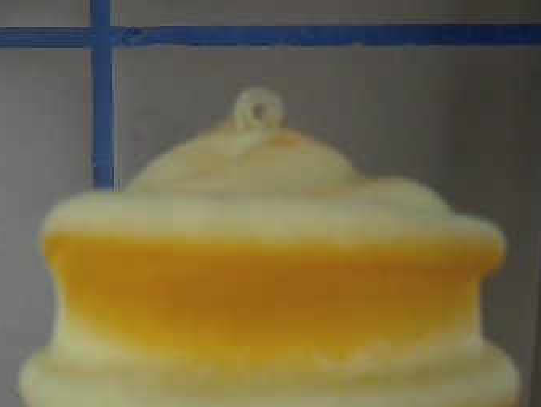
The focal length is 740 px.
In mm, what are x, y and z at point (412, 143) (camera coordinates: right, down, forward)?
(68, -29, 369)

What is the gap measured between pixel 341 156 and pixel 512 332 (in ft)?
0.419

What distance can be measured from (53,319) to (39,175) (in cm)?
7.5

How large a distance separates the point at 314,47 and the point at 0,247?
186 mm

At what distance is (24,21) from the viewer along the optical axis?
0.345 meters

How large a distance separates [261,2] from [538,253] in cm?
18.6

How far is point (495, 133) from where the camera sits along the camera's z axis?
0.371 meters

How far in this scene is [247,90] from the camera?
14.12 inches

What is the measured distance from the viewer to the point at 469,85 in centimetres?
36.5

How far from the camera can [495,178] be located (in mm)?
376

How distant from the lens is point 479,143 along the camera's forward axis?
37.1 centimetres

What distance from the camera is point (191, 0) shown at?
13.70 inches

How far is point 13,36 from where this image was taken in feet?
1.137

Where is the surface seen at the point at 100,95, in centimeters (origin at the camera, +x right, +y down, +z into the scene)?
(-8.3, -5.3, 35.5)

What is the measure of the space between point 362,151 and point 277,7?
81 mm

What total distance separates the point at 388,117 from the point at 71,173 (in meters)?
0.158

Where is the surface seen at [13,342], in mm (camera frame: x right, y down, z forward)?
(-134, 73, 381)

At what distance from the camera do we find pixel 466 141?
37.1 cm
